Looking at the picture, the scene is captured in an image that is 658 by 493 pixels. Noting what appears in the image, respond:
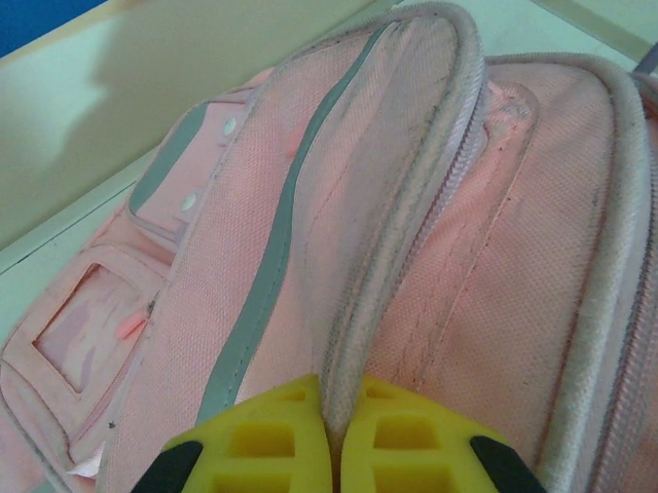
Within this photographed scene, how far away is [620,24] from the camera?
0.450 metres

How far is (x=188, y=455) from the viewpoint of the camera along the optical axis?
0.197ft

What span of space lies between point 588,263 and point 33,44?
0.378m

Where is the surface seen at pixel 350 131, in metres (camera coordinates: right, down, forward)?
(0.006, -0.034, 0.123)

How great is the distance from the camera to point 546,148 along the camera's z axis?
105mm

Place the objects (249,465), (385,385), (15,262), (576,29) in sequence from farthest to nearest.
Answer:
(576,29) > (15,262) > (385,385) > (249,465)

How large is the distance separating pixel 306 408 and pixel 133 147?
1.361 feet

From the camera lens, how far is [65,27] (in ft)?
0.992

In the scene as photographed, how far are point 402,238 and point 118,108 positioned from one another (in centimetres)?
38.5

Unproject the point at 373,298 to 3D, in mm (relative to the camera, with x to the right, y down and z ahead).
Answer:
(8, 10, 76)

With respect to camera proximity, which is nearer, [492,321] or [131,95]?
[492,321]

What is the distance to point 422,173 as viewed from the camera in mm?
80

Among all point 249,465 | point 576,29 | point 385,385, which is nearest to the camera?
point 249,465

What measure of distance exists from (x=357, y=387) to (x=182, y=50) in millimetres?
397

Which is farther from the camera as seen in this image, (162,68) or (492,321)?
(162,68)

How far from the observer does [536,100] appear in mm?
114

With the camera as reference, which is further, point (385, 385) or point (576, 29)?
point (576, 29)

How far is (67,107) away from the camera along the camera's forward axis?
0.342m

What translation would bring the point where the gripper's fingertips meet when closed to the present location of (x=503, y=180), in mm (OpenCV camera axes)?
(44, -51, 12)

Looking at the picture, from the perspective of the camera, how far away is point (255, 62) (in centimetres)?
44.6

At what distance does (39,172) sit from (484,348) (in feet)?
1.361

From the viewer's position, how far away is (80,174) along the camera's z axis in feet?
1.293

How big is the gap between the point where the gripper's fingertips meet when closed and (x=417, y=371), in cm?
2.0

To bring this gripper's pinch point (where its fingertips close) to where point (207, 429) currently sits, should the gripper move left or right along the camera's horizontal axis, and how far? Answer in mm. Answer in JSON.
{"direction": "left", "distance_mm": 22}

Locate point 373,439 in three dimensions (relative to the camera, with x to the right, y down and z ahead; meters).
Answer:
(0.007, 0.031, 0.065)

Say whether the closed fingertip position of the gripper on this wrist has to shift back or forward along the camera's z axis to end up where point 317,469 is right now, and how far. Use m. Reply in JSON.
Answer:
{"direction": "back", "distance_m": 0.037}
